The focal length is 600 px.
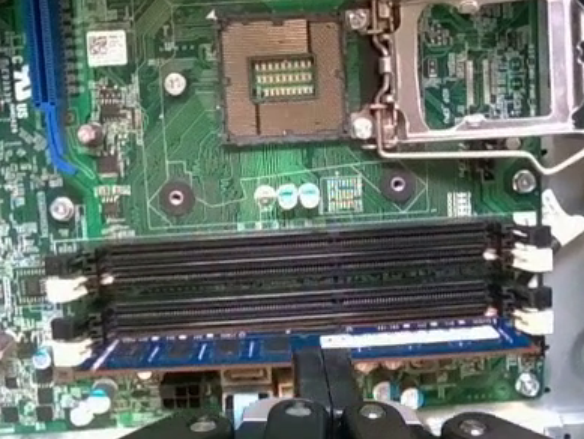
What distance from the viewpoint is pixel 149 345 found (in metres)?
0.194

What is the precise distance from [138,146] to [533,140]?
0.131 metres

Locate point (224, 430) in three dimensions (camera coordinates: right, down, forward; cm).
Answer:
(-1.2, 3.7, 10.7)

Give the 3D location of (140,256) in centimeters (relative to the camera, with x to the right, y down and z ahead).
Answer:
(-5.0, 1.2, 19.7)

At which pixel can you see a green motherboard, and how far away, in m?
(189, 191), 0.199 m

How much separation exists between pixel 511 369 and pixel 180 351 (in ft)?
0.380

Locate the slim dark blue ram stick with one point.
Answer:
(293, 346)

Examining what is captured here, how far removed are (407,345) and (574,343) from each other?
84 millimetres

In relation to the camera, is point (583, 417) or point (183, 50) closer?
point (183, 50)

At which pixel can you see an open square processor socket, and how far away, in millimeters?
(284, 80), 194 millimeters

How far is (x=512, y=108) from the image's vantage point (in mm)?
198

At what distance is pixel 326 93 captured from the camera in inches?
7.65

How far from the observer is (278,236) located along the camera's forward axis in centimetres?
19.8

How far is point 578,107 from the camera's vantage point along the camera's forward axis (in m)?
0.174

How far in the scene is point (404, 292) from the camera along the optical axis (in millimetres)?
202

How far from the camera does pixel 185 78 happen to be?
19.4cm

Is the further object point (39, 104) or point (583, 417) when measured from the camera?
point (583, 417)

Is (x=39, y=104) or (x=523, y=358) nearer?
(x=39, y=104)

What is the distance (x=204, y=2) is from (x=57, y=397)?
0.145 metres

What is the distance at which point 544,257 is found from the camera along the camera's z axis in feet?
0.618
